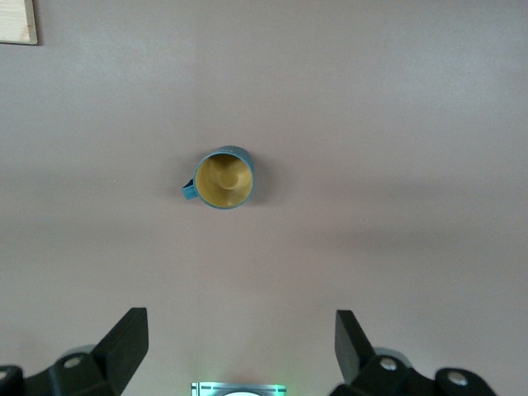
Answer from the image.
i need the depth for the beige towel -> The camera can't see the beige towel from here.
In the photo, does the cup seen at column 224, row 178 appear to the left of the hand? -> yes
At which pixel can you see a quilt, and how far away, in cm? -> I'd need a view that shows the quilt, and this one doesn't.
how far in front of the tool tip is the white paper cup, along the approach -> I can't tell, because I don't see any white paper cup.
